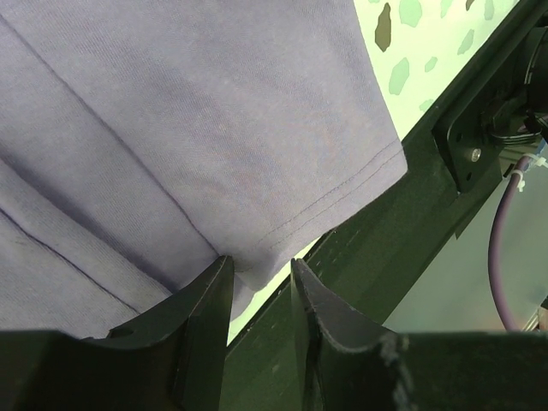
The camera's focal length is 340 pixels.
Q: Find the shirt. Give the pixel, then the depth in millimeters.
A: (x=214, y=103), 126 millimeters
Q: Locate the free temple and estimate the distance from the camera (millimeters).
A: Free temple not visible
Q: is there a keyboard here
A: No
